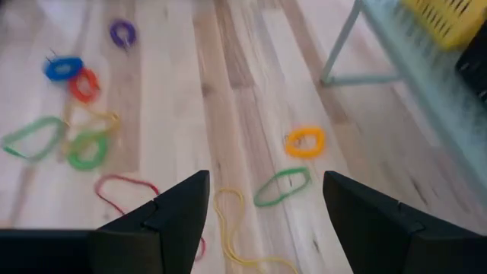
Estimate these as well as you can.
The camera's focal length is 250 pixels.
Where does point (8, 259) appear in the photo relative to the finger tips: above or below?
In the photo, point (8, 259) is below the finger tips.
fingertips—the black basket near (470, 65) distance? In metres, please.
roughly 0.221 m
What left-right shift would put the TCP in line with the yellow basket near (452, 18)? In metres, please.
Roughly 0.176 m right for the yellow basket near (452, 18).
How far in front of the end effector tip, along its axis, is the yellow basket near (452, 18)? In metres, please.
That'd be 0.149 m.
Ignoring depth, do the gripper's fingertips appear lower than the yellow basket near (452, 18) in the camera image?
Yes.
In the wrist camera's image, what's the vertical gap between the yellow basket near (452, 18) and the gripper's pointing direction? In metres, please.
0.079 m up.
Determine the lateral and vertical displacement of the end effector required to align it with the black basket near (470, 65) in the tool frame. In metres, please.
To line the gripper up with the black basket near (470, 65) in its own frame, it should move 0.181 m right and 0.040 m up.
